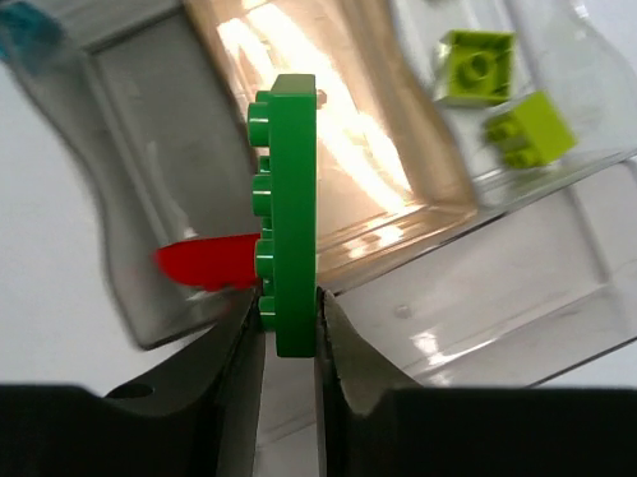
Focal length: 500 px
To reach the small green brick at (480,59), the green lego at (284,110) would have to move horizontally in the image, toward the right.
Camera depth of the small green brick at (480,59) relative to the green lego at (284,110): farther.
